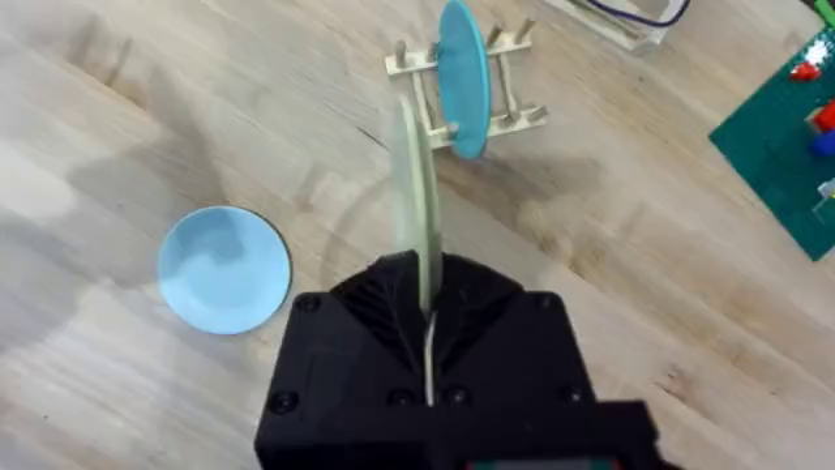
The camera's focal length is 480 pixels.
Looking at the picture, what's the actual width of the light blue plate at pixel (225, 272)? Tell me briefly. The width across the light blue plate at pixel (225, 272) works out to 11.6 centimetres.
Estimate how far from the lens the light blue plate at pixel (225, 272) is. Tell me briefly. Looking through the camera, the light blue plate at pixel (225, 272) is about 42.4 centimetres away.
